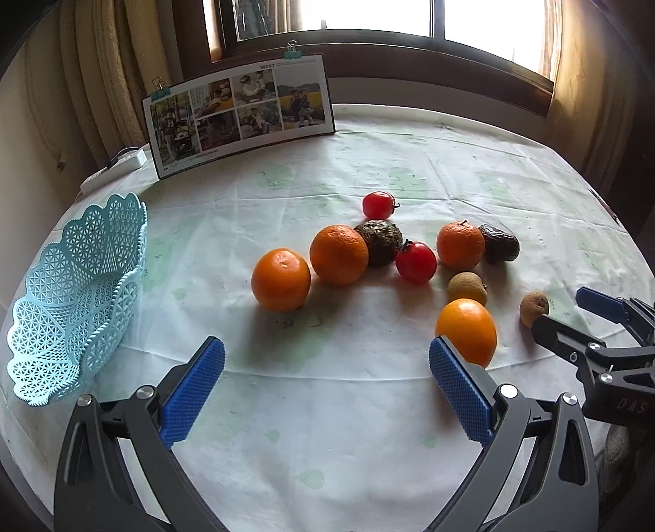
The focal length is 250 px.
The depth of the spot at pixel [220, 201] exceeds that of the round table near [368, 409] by 13.2 centimetres.
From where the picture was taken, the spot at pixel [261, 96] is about 30.5 centimetres away.
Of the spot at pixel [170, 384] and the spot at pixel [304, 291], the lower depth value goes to the spot at pixel [170, 384].
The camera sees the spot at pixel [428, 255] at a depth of 15.9 centimetres.
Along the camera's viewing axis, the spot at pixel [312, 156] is 30.8 centimetres out.
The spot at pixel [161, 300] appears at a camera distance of 17.0 centimetres.
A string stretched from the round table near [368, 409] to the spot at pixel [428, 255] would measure 10.5 centimetres.
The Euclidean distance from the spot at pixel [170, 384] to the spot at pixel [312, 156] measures 30.6 centimetres.
